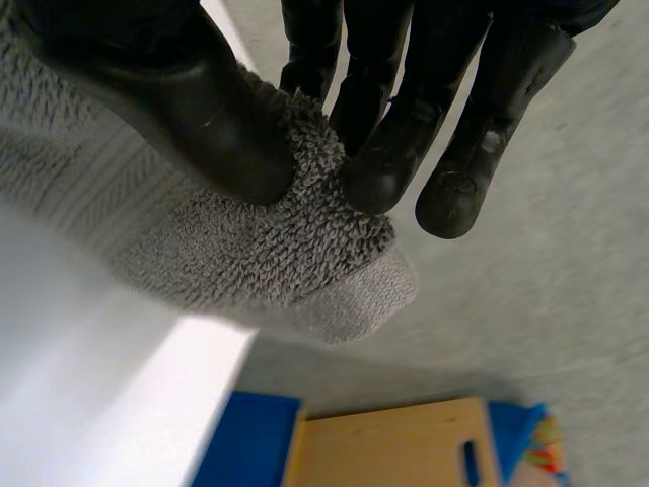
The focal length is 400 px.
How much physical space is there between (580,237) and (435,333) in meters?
0.314

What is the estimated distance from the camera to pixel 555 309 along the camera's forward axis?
73.2 centimetres

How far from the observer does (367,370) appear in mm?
890

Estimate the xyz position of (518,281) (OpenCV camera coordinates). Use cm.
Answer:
(35.6, 7.4, 71.5)

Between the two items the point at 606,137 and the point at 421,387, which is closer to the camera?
the point at 606,137

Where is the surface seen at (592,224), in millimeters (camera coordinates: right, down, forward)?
(440, -25, 641)

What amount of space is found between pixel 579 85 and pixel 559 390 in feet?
2.020

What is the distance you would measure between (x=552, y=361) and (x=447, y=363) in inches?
7.94

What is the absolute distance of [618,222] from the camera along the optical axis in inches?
24.96

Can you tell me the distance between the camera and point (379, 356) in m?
0.864

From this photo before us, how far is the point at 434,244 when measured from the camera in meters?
0.705

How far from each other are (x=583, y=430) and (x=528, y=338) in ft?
0.999

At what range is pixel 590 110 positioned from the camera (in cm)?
55.8

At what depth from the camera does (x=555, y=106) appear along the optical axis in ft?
1.847

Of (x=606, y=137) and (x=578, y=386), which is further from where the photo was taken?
(x=578, y=386)

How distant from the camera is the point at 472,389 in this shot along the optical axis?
0.869 metres

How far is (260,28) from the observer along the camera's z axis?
57.6cm

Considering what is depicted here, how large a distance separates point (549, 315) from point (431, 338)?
222mm

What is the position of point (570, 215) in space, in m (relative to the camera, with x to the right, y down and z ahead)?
(0.403, -0.040, 0.640)

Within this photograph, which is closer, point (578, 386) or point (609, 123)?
point (609, 123)

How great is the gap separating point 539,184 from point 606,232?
14.5 centimetres
